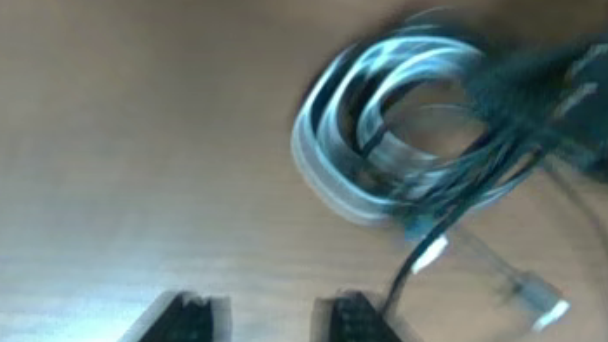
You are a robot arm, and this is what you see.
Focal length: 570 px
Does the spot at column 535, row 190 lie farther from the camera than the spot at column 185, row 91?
yes
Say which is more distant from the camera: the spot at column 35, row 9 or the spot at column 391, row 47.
the spot at column 391, row 47
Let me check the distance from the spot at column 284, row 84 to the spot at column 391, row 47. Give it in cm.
about 6.7cm
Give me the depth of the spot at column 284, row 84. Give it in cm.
about 32.0cm
